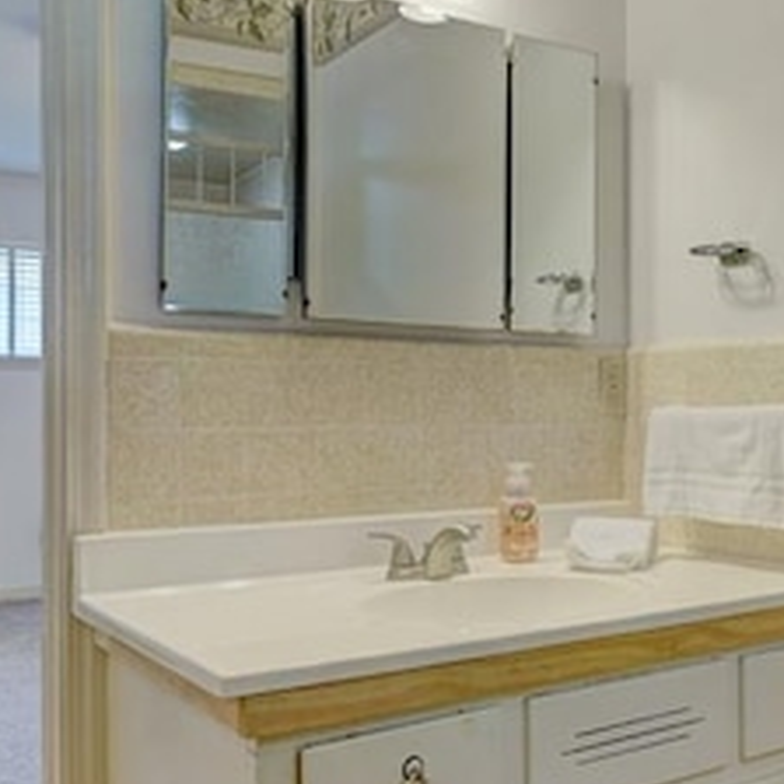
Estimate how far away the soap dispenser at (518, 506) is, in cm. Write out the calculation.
Endpoints: (518, 460), (518, 564)
Actual size ≈ 18.5 cm
Size in pixels = 564 - 460 = 104 px
Focal length ≈ 1010 px
Depth = focal length * actual size / size in pixels = 1010 * 18.5 / 104 = 179.7 cm
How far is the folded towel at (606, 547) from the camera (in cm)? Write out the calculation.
Endpoints: (566, 543), (656, 545)
Actual size ≈ 15.9 cm
Size in pixels = sqrt((656 - 566)^2 + (545 - 543)^2) = 90 px
Depth = focal length * actual size / size in pixels = 1010 * 15.9 / 90 = 178.4 cm
